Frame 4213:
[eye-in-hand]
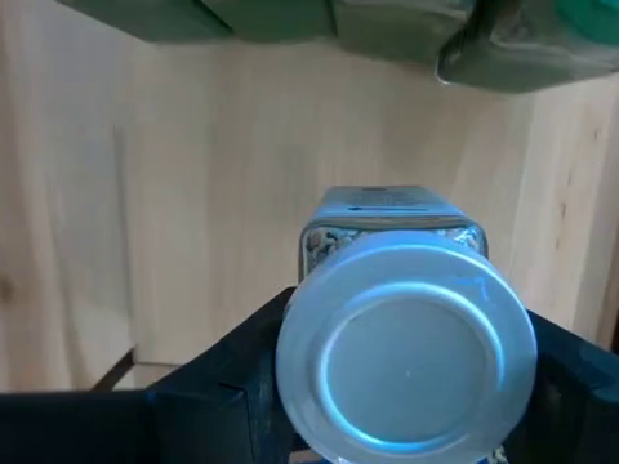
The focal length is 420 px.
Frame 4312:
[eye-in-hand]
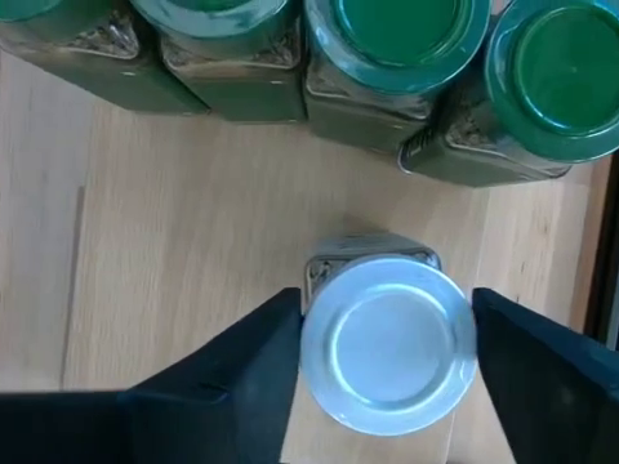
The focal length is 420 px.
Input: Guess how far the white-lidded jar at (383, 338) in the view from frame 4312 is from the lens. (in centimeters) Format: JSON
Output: {"value_cm": 9.8}
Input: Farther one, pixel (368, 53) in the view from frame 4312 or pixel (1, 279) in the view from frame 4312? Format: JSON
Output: {"value": "pixel (1, 279) in the view from frame 4312"}
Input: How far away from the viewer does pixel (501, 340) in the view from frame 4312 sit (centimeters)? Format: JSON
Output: {"value_cm": 8.4}
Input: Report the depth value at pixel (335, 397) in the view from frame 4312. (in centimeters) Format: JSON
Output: {"value_cm": 9.8}
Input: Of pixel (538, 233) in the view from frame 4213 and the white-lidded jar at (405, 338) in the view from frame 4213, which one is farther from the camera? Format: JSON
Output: {"value": "pixel (538, 233) in the view from frame 4213"}
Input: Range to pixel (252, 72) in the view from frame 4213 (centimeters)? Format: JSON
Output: {"value_cm": 19.8}
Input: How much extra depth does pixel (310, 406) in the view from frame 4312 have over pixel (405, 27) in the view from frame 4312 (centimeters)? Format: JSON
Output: {"value_cm": 12.1}
